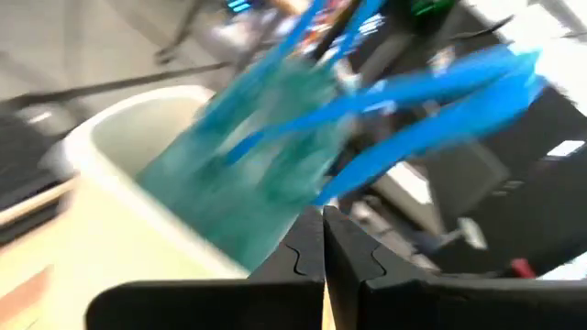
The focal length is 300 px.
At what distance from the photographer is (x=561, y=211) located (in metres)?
2.18

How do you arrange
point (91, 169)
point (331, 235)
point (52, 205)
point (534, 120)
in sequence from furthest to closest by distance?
point (534, 120), point (52, 205), point (91, 169), point (331, 235)

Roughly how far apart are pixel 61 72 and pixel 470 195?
2773 millimetres

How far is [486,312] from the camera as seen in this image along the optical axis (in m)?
0.04

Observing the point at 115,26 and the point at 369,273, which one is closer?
the point at 369,273

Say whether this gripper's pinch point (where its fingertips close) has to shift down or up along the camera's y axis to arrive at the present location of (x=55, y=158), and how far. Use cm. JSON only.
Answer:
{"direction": "up", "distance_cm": 4.5}

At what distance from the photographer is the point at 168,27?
120.14 inches

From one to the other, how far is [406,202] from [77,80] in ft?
6.54

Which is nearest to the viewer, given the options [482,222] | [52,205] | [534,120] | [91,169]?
[91,169]

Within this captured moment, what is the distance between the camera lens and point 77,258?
259 millimetres

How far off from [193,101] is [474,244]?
2142 millimetres

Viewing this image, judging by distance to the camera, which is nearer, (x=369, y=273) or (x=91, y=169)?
(x=369, y=273)

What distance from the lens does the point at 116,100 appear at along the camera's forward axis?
187.4 centimetres

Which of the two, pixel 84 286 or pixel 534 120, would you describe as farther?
pixel 534 120

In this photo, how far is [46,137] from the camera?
0.77m

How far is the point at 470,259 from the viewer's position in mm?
2088

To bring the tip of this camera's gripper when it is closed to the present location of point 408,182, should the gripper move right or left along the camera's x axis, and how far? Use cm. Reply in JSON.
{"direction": "right", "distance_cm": 48.6}

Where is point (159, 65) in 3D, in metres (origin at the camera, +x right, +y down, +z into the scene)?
(-1.135, -0.854, 2.458)

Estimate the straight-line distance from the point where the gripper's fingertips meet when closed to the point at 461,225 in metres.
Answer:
2.29

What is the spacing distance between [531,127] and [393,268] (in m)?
2.62

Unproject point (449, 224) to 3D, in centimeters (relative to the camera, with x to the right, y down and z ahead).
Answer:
(112.2, 40.8, 215.0)

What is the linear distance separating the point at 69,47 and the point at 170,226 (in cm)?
242.2

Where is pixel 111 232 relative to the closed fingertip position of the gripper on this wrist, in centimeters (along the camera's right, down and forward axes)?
(-15.0, 3.0, 11.4)

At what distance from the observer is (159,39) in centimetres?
276.2

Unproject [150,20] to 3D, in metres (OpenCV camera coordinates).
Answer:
(-1.436, -1.464, 2.923)

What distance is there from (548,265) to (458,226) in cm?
90.5

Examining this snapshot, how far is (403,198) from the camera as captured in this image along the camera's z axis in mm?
1121
